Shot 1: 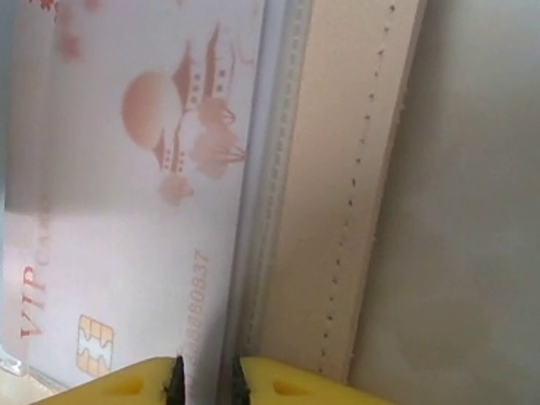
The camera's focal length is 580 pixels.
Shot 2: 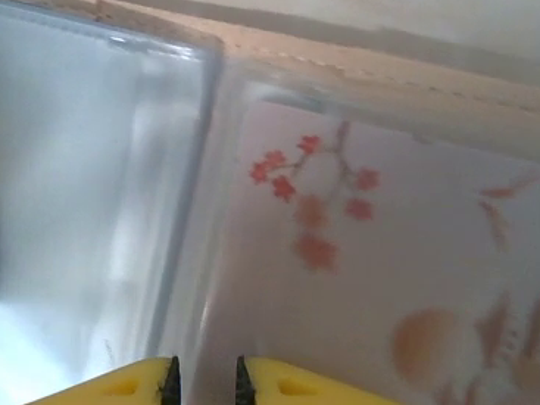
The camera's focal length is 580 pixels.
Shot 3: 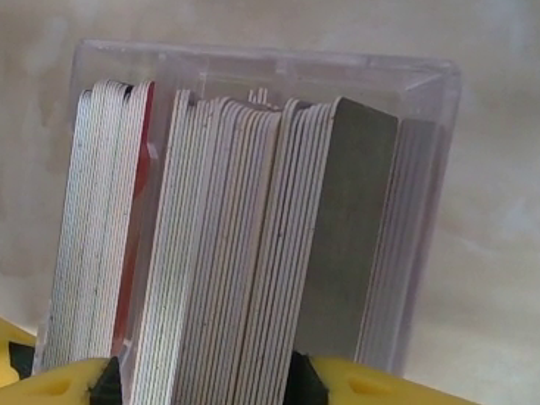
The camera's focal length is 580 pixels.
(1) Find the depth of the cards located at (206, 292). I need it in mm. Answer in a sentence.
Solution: The cards located at (206, 292) lie at roughly 111 millimeters from the camera.
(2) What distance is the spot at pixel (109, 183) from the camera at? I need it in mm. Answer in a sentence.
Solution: The spot at pixel (109, 183) has a depth from the camera of 130 millimeters.
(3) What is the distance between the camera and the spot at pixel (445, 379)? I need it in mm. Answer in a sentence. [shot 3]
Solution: The depth at the spot at pixel (445, 379) is 161 millimeters.
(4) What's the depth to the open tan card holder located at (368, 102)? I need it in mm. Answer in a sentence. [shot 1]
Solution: Seen from the camera, the open tan card holder located at (368, 102) lies at a depth of 84 millimeters.
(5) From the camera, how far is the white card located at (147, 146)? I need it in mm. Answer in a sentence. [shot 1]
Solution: The white card located at (147, 146) sits 98 millimeters from the camera.
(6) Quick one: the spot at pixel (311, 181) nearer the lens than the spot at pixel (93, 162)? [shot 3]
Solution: Yes
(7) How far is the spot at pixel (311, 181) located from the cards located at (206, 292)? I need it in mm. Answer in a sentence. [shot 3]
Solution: The Euclidean distance from the spot at pixel (311, 181) to the cards located at (206, 292) measures 30 millimeters.
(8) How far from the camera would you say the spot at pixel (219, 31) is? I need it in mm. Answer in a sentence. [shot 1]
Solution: The spot at pixel (219, 31) is at a depth of 89 millimeters.
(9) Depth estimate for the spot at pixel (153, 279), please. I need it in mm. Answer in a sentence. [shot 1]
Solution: The distance from the camera to the spot at pixel (153, 279) is 100 millimeters.
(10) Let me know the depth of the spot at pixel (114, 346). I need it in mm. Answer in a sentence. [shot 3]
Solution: The spot at pixel (114, 346) appears at a camera distance of 131 millimeters.
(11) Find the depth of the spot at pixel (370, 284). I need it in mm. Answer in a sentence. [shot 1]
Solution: The distance between the lens and the spot at pixel (370, 284) is 89 millimeters.
